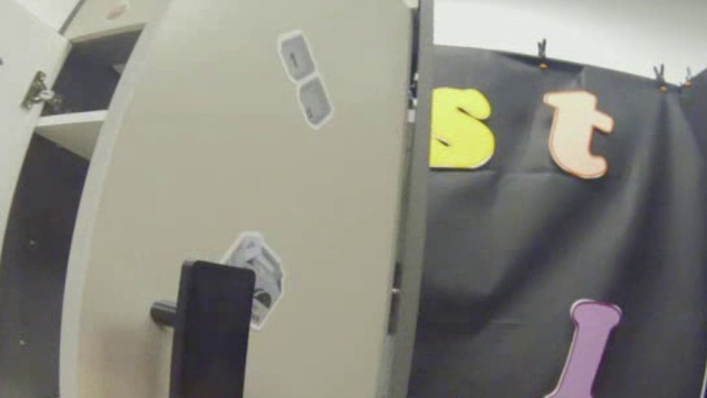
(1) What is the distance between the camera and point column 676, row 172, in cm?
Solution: About 113.6 cm from the camera.
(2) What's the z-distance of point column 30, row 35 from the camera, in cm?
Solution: Its depth is about 47.0 cm.
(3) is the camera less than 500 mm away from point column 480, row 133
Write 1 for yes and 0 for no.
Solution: 0
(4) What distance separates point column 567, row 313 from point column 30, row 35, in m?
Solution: About 1.347 m, straight-line.
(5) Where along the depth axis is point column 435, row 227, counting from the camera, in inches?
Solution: It's 42.0 in away.
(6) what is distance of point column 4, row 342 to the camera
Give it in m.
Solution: Depth: 0.449 m.
